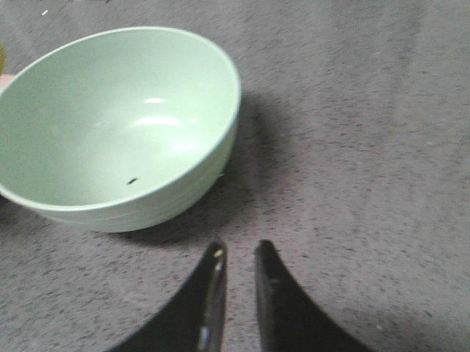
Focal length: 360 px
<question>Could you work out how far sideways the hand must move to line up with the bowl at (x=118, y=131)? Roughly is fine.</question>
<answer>116 millimeters to the left</answer>
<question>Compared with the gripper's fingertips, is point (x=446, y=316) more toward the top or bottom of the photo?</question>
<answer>bottom</answer>
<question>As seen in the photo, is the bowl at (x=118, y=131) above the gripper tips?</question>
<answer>yes</answer>
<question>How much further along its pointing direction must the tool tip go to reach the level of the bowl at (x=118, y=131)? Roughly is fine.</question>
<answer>about 252 millimeters</answer>
